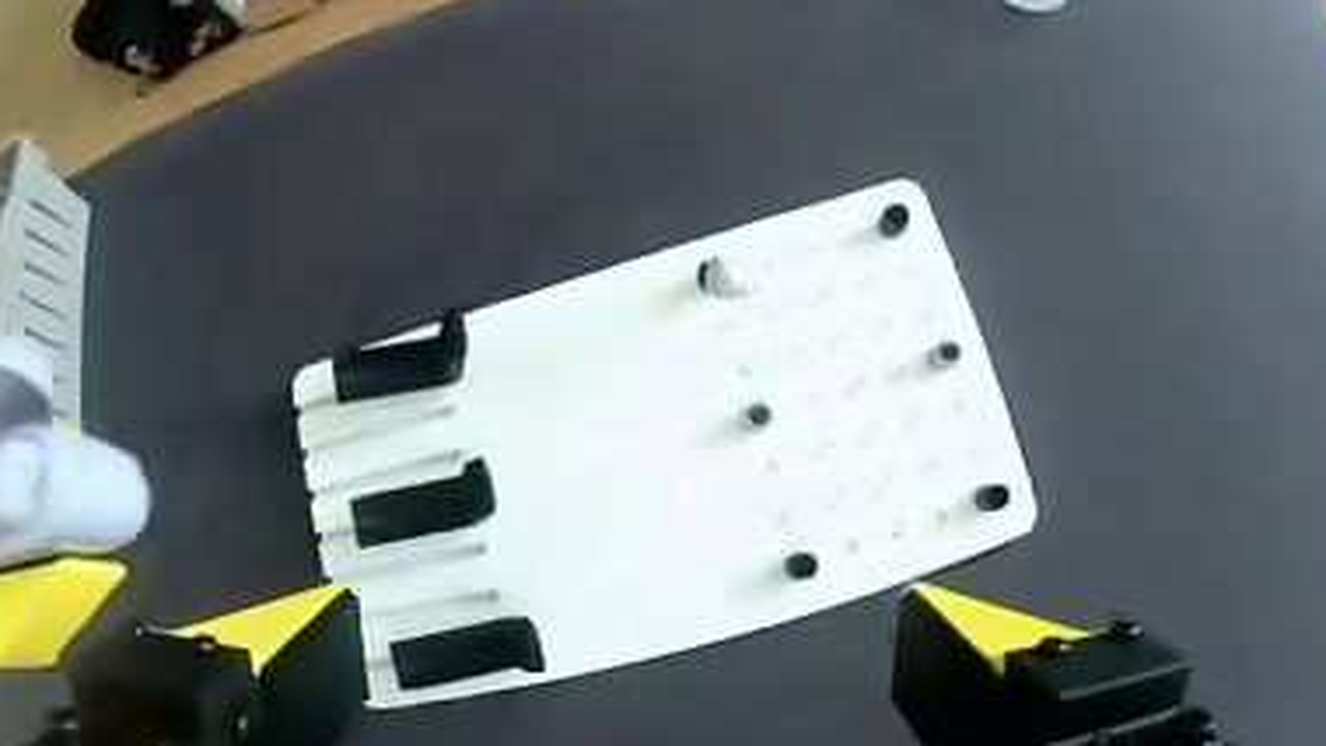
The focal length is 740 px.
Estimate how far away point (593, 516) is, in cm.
29.0
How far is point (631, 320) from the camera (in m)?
0.308
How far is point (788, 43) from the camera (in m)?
0.341
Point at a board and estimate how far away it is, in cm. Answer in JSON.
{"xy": [666, 439], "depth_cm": 29.4}
